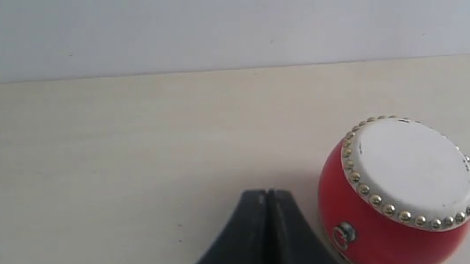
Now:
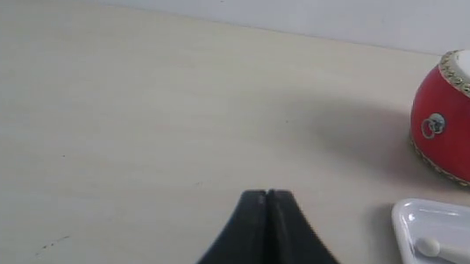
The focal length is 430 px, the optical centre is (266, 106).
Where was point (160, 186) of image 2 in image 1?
out of view
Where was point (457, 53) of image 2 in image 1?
[358, 137]
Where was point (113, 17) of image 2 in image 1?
out of view
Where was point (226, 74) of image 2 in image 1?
[97, 178]
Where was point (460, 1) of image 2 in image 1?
[351, 8]
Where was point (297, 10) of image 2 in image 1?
[173, 47]
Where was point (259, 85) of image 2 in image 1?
[142, 184]
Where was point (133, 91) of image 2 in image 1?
out of view
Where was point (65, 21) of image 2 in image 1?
out of view
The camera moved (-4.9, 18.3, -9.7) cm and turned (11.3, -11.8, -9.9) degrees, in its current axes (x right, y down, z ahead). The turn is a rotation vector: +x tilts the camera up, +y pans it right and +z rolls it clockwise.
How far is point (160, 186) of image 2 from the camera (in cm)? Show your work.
Match in image 1: out of view, so can't triangulate
Depth ≈ 37.3 cm
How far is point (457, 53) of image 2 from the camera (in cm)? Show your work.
Match in image 1: (358, 137)
Lens distortion: small
Without the rotation = (358, 137) rotated by (-11.3, 11.8, 9.9) degrees = (447, 255)
Shift in y = 255 − 53 = 202 px
Pixels from centre = 255 − 106 = 149 px
Depth = (focal length × move down − pixels from centre × move ahead) ÷ shift = (430 × 18.3 − 149 × (-9.7)) ÷ 202 = (7869 − (-1445.3)) ÷ 202 = 9314.3 ÷ 202 = 46.1 cm
